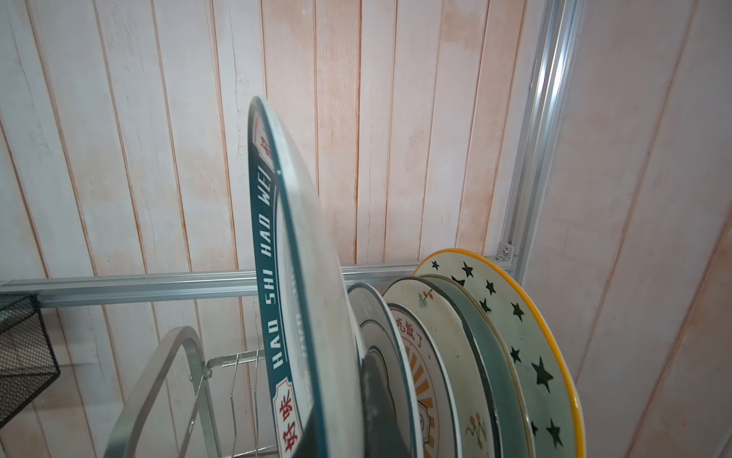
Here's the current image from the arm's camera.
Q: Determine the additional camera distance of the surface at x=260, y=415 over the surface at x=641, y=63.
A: 21.1 centimeters.
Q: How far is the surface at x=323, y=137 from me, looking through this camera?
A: 40.2 centimeters.
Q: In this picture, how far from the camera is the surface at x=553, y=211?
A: 40.7 centimeters.
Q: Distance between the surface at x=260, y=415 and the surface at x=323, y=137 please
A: 51.4 centimeters.
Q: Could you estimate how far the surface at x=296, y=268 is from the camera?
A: 7.3 centimeters.
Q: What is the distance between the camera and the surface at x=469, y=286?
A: 24.7 centimeters.
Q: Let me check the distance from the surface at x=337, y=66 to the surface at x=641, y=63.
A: 36.9 centimeters.
